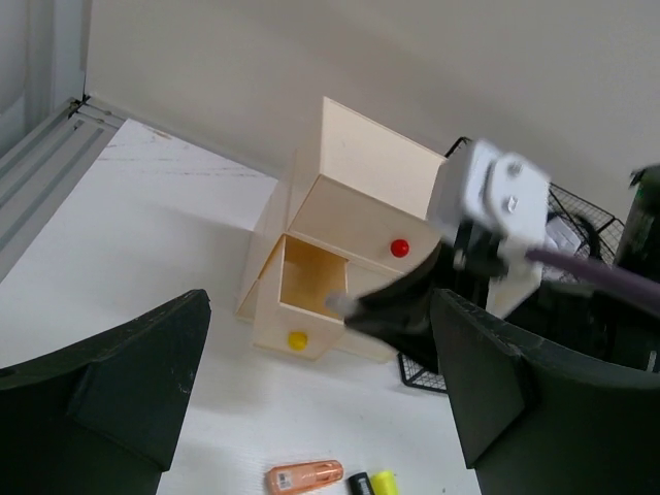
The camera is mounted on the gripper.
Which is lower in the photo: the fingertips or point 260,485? point 260,485
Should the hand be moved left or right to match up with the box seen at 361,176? right
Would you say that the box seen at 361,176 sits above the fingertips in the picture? yes
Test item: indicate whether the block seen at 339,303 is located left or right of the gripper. right
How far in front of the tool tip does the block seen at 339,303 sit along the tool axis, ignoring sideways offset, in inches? about 3.2 in
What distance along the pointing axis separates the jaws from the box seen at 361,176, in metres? about 0.223 m
